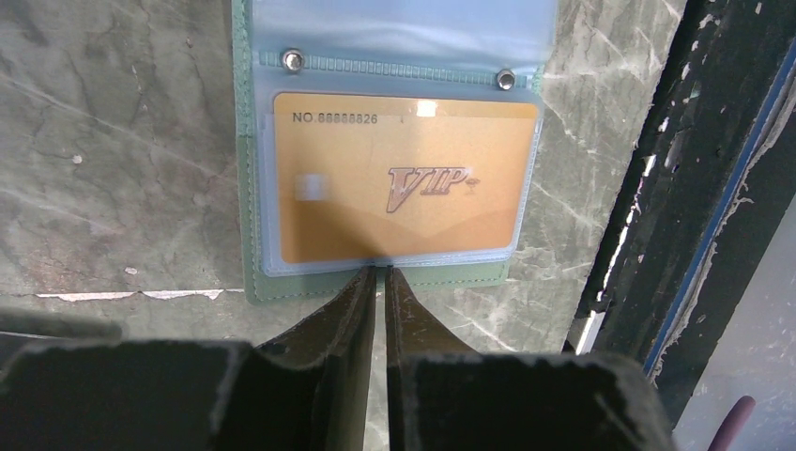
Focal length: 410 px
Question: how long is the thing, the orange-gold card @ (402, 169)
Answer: 8.5 cm

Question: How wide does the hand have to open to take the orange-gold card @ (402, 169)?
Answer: 5.3 cm

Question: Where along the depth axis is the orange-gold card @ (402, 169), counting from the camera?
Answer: 13.1 cm

